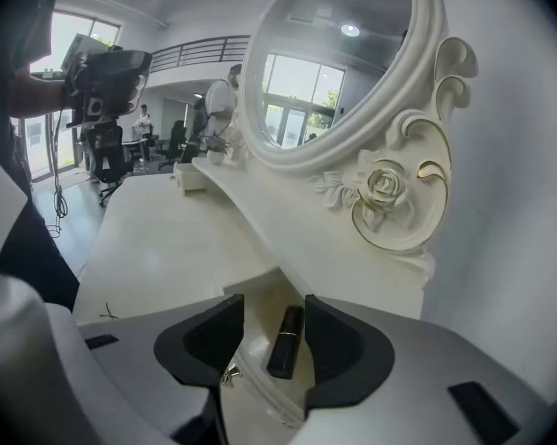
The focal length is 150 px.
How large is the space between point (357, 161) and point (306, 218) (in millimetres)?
132

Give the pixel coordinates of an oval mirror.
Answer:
[331, 54]

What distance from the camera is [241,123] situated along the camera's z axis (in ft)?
1.42

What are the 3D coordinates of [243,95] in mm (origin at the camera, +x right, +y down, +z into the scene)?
(-111, -402, 389)

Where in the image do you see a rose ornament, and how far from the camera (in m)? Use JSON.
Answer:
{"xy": [386, 189], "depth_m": 0.160}

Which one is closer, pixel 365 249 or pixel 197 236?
pixel 365 249

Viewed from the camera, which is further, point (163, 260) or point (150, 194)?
point (150, 194)

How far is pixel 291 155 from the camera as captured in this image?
11.17 inches

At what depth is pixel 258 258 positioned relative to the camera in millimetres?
278

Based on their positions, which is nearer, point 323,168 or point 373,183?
point 373,183

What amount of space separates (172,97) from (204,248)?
633.2cm

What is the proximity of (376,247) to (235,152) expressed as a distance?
498mm

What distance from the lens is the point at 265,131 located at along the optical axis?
401 mm

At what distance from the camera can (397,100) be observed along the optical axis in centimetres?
13.0

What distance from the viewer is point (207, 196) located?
46.3cm

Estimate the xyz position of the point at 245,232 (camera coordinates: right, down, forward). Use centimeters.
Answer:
(-7.6, 2.3, 34.3)

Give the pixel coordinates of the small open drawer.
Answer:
(257, 294)

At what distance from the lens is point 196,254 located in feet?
0.83

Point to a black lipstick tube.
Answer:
(286, 341)

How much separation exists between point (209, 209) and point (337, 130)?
36.0 centimetres

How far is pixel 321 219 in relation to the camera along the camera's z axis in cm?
26.5
